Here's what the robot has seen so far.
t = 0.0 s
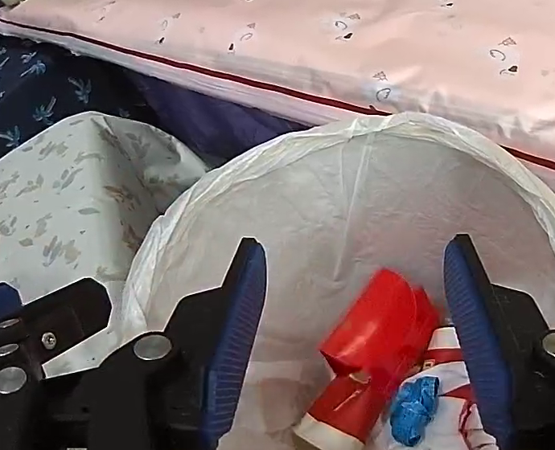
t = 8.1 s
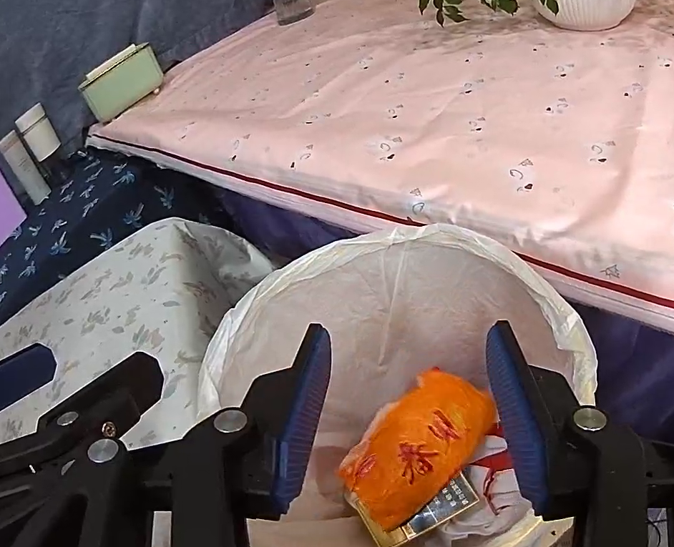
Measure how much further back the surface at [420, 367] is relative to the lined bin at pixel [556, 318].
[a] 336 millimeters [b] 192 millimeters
b
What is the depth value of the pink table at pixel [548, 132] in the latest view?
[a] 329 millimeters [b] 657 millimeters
a
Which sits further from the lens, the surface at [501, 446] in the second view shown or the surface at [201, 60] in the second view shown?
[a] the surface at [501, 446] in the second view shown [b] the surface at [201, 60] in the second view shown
b
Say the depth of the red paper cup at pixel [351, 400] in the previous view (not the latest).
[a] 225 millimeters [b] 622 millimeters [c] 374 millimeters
c
